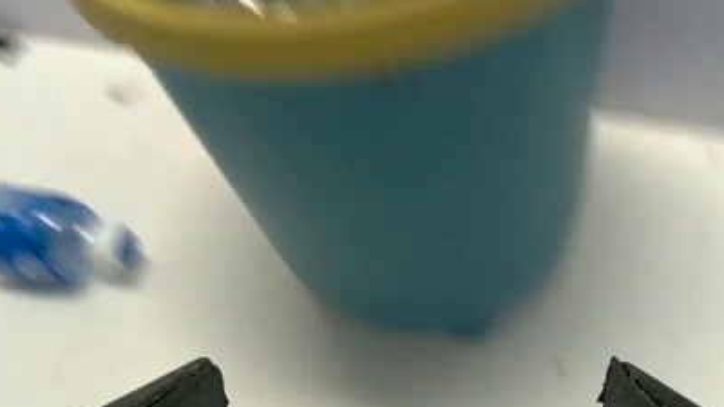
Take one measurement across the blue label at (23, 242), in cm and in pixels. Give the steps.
True size ~ 6.8 cm
Endpoints: (16, 280), (33, 190)
Size in the image = sqrt((33 - 16)**2 + (280 - 190)**2) = 92 px
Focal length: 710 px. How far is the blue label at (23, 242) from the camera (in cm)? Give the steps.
Distance = focal length * true size / size in the image = 710 * 6.8 / 92 = 52.5 cm
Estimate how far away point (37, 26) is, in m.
0.685
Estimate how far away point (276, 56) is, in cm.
22.6
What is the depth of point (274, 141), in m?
0.280
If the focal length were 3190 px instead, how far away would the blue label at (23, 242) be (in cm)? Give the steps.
Distance = focal length * true size / size in the image = 3190 * 6.8 / 92 = 235.8 cm
